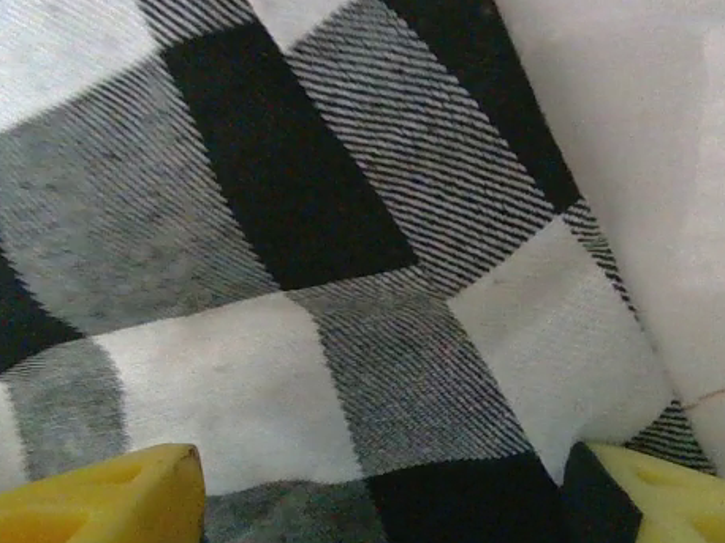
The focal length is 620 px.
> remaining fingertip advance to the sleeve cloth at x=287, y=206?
0.7 inches
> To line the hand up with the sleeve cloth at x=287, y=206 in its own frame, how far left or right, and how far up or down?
Left 0.6 inches, then up 1.4 inches
